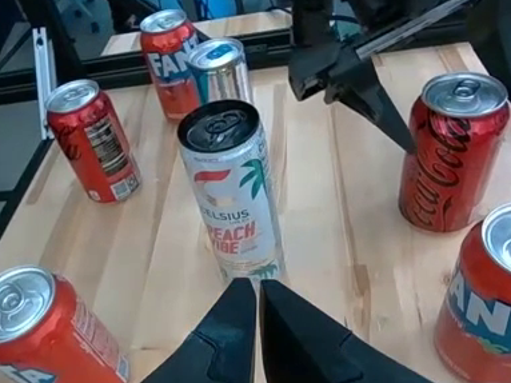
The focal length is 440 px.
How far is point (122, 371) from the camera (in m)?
0.326
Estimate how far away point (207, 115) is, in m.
0.289
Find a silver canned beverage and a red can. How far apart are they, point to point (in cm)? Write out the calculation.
Silver canned beverage: pixel (220, 131), depth ≈ 27.7 cm
Red can: pixel (460, 108), depth ≈ 29.4 cm
Difference across the image ≈ 16.5 cm
Depth difference = 29.4 − 27.7 = 1.7 cm
Total distance = √(difference across the image² + depth difference²) = √(16.5² + 1.7²) = 16.6 cm
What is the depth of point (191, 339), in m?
0.073
